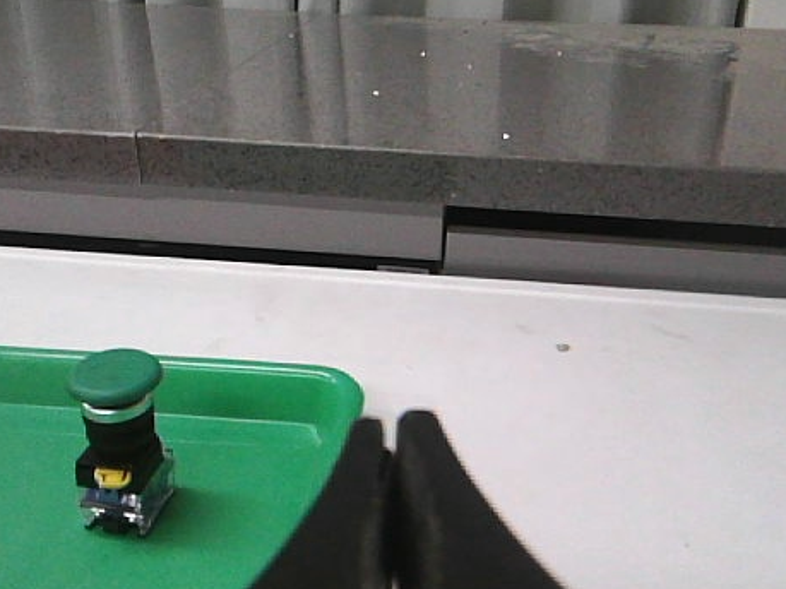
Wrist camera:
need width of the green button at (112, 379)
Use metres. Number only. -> 0.037
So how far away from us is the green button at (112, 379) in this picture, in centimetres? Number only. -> 35.5
